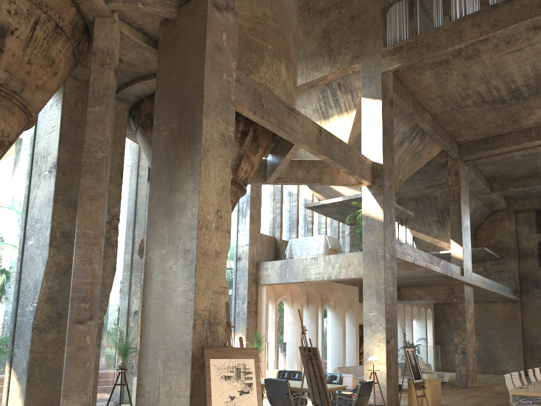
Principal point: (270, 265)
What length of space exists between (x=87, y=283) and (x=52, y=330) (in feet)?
8.43

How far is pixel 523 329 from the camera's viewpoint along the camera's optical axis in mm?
24457

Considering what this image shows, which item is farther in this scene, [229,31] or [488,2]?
[488,2]

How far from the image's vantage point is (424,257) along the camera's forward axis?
48.1 ft

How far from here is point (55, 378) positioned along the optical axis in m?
8.25

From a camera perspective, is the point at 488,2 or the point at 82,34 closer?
the point at 82,34

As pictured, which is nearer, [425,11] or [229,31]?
[229,31]

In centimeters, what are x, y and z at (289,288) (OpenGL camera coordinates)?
(66, -79, -1633)

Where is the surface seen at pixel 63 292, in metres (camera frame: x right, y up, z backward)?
(-3.70, -0.48, -8.32)

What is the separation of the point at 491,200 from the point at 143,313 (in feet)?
71.7

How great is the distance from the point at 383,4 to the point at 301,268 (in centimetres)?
765

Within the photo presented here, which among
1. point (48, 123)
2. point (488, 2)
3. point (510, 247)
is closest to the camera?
point (48, 123)

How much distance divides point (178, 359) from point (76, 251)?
2.09 m

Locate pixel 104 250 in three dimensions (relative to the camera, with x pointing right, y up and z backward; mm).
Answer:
(-3159, 296, -8855)

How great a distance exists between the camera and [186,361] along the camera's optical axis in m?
5.79

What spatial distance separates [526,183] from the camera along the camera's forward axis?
70.8 feet

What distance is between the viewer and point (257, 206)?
1518 cm

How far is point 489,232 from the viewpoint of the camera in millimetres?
25863

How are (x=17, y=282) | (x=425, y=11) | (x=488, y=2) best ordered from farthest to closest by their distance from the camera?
(x=17, y=282), (x=425, y=11), (x=488, y=2)

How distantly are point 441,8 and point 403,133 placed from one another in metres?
4.69

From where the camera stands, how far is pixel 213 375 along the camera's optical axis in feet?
18.0

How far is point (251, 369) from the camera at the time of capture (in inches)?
226

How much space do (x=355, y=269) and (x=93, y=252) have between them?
7866mm
